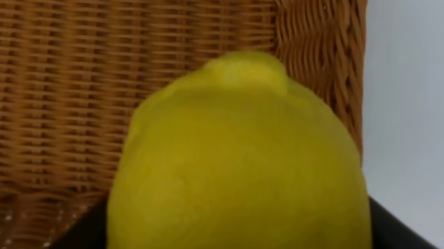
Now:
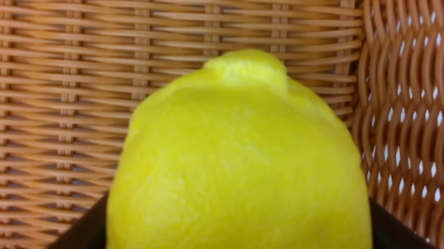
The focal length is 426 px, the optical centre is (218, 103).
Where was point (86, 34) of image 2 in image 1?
[84, 35]
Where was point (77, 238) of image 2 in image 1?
on the gripper
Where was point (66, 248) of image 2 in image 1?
on the gripper
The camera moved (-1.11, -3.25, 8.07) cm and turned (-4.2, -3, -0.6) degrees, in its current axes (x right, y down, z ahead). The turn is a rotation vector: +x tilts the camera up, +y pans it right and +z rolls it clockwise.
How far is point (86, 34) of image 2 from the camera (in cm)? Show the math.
In image 1: (84, 35)
Lens distortion: small
Without the rotation = (84, 35) rotated by (4.2, 3, 0.6) degrees = (107, 3)
Disparity in y = 3 − 34 = -31 px
Pixels from centre = 3 − 103 = -100 px
Depth = (focal length × move down − pixels from centre × move ahead) / disparity = (426 × (-3.25) − (-100) × 8.07) / (-31) = (-1384.5 − (-807)) / (-31) = -577.5 / (-31) = 18.6 cm
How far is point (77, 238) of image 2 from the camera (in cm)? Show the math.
In image 1: it moves with the camera, so can't triangulate
Depth ≈ 11.0 cm
